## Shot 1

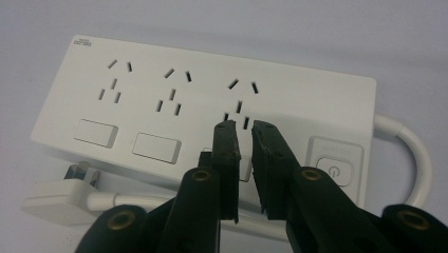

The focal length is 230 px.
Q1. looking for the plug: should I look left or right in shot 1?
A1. left

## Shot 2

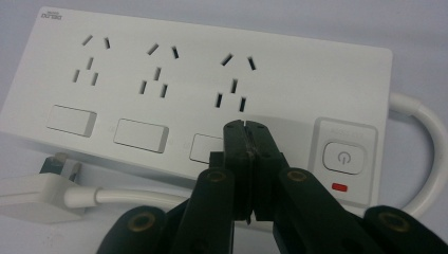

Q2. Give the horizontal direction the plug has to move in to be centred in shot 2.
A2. right

